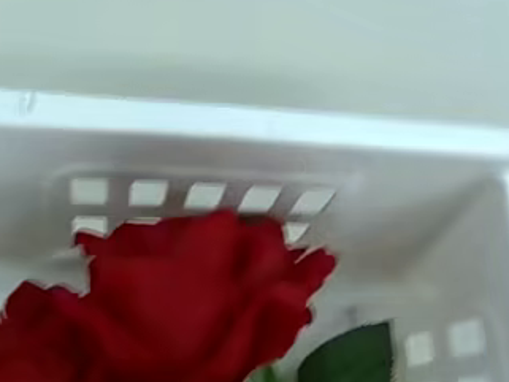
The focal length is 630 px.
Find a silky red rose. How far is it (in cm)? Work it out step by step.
Location: (168, 311)
Endpoints: (81, 327), (312, 295)
Size in the image = sqrt((312 - 81)**2 + (327 - 295)**2) = 233 px
Actual size ~ 8.4 cm
Distance from the camera = focal length * actual size / size in the image = 630 * 8.4 / 233 = 22.7 cm
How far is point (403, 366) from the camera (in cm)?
33.0
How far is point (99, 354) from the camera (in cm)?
21.9
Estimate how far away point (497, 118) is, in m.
0.418
